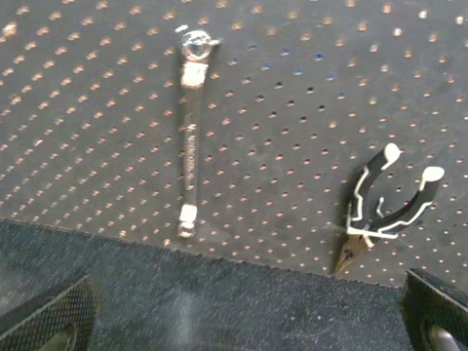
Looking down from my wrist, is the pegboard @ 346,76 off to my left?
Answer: Nope
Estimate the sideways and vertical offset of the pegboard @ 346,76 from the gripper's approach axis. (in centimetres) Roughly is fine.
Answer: Right 7 centimetres and up 3 centimetres
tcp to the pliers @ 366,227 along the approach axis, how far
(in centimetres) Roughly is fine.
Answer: 17 centimetres
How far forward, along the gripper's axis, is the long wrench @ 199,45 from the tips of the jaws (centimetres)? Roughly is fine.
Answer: 17 centimetres
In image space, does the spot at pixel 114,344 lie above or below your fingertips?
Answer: Below
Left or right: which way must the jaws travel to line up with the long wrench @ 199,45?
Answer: Left
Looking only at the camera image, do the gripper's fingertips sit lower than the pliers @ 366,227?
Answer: Yep
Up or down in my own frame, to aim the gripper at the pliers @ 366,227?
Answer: Down
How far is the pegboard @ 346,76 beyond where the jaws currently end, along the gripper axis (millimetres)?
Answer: 189 millimetres
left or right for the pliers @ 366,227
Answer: Right
